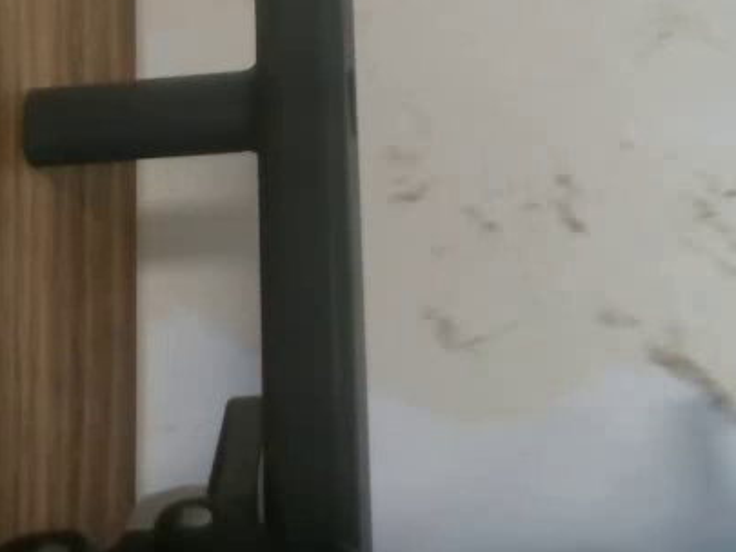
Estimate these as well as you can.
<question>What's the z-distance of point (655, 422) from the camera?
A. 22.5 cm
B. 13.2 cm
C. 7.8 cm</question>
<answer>A. 22.5 cm</answer>
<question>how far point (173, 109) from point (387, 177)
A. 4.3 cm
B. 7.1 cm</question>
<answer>B. 7.1 cm</answer>
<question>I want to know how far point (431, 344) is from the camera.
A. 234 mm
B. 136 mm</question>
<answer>A. 234 mm</answer>
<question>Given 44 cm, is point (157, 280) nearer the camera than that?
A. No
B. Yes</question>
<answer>B. Yes</answer>
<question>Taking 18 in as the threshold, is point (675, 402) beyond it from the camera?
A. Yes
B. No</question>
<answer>B. No</answer>
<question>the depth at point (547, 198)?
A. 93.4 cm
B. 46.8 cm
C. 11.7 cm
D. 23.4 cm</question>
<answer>D. 23.4 cm</answer>
